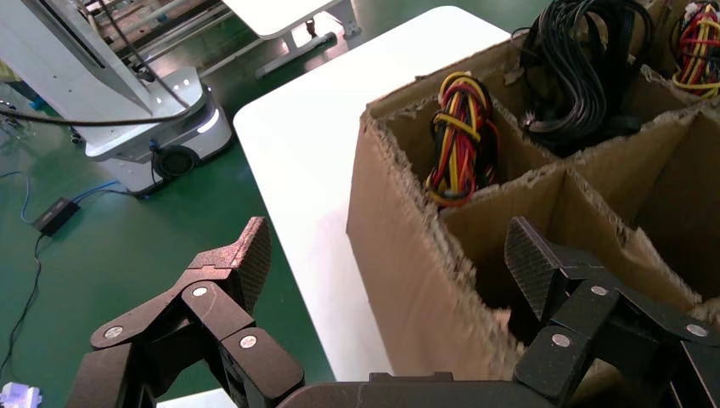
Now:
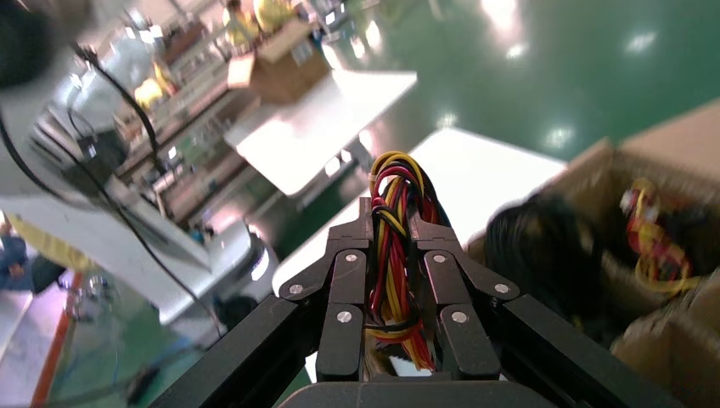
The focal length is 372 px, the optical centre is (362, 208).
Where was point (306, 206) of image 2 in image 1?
[267, 72]
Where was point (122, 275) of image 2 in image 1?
[43, 94]
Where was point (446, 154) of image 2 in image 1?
[444, 28]
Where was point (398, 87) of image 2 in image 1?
out of view
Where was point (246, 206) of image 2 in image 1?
[197, 58]
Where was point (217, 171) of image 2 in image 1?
[171, 4]
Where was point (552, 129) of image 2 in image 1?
hidden
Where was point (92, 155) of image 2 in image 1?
out of view
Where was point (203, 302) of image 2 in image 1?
[138, 145]
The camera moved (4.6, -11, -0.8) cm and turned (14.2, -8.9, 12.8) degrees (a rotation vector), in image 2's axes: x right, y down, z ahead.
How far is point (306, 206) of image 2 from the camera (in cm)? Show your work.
In image 1: (267, 72)
Lens distortion: small
Corrected for the turn = (267, 72) rotated by (-14.2, 8.9, -12.8) degrees = (314, 188)
Parallax in y = 188 - 206 = -18 px
Pixels from centre = 188 - 208 = -20 px
Depth = (focal length * move down - pixels from centre * move ahead) / parallax = (372 * (-11) - (-20) * (-0.8)) / (-18) = (-4092 - 16) / (-18) = -4108 / (-18) = 228.2 cm
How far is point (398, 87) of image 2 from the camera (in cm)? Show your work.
In image 1: out of view, so can't triangulate
Depth by eye ~ 125.4 cm
